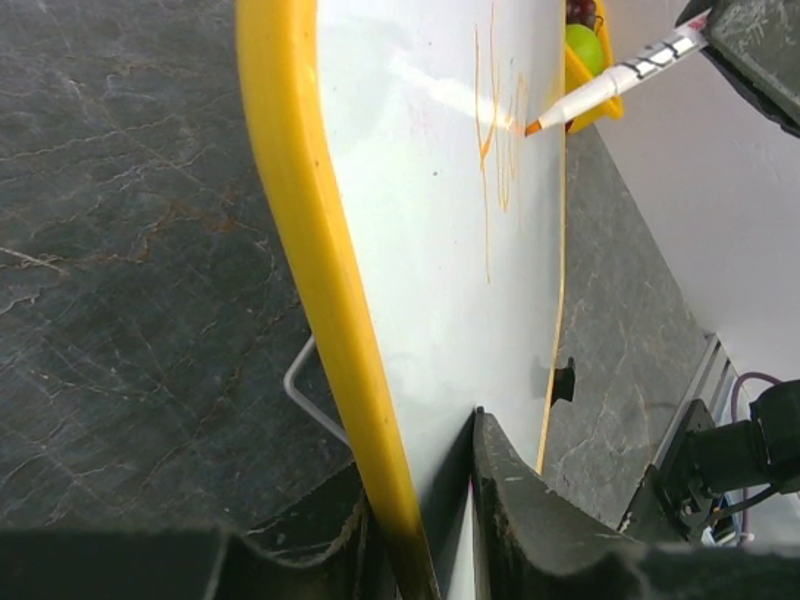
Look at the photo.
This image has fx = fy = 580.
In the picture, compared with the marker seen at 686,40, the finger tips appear lower.
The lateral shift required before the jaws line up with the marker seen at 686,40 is 90mm to the right.
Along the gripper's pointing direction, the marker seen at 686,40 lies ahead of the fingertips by 133mm.
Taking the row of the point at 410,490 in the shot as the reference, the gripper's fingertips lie above it.
